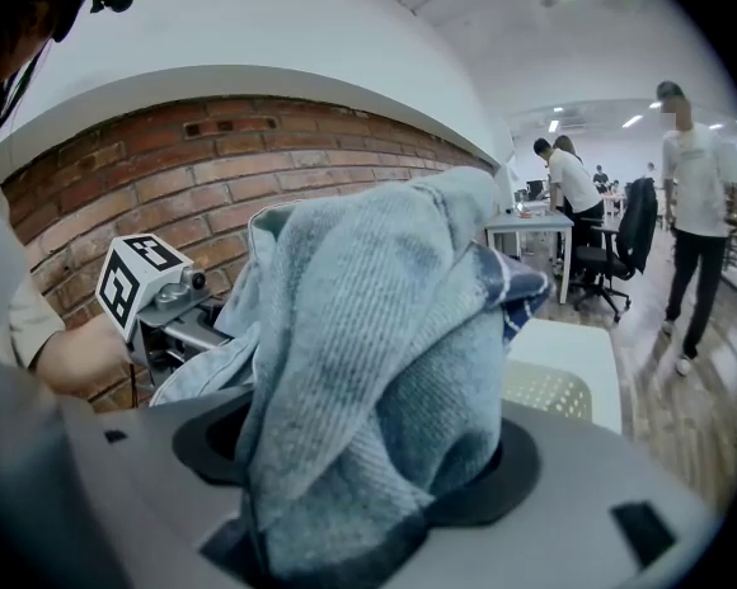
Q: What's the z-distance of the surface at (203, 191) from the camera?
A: 0.285 metres
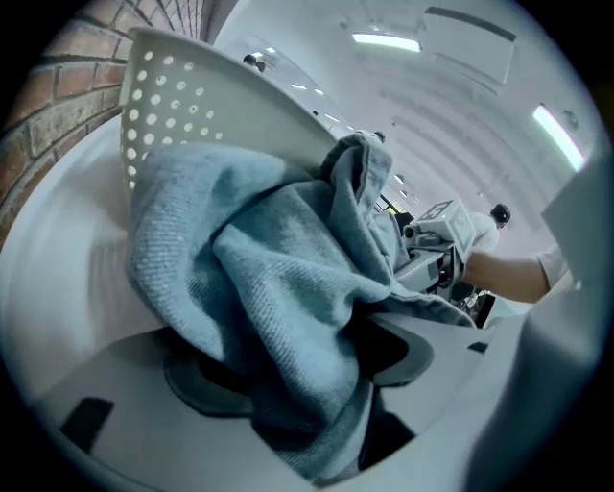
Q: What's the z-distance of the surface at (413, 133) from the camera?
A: 3.131 metres
